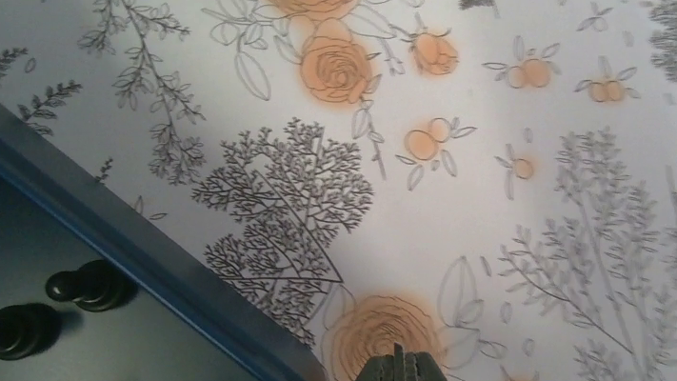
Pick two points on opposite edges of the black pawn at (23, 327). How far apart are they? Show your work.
Physical size ≈ 1.4 cm
Edges: (21, 305), (27, 355)
Size in the image = √((27 - 21)² + (355 - 305)²) = 50 px
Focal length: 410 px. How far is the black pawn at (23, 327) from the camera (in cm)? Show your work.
Distance from the camera = focal length × physical size / size in the image = 410 × 1.4 / 50 = 11.5 cm
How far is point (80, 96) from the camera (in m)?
0.136
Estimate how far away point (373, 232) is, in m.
0.148
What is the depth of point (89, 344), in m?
0.118
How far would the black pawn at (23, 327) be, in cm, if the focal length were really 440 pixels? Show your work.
Distance from the camera = focal length × physical size / size in the image = 440 × 1.4 / 50 = 12.3 cm
